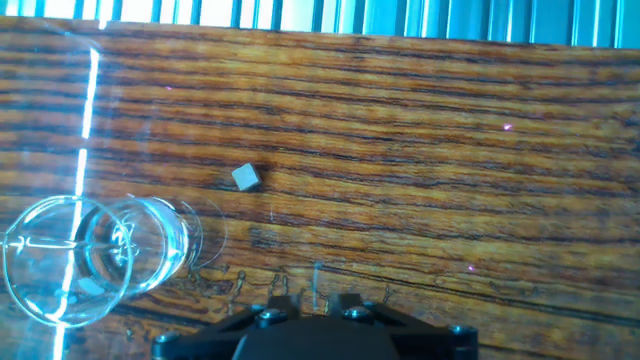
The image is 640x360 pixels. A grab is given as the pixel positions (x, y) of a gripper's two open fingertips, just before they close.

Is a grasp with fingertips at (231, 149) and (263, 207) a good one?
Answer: Yes

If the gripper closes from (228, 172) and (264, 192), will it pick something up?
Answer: Yes

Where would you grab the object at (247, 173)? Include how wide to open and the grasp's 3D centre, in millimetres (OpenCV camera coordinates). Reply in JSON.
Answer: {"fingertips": [[229, 187], [267, 166]], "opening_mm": 42, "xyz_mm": [-71, 1, 429]}

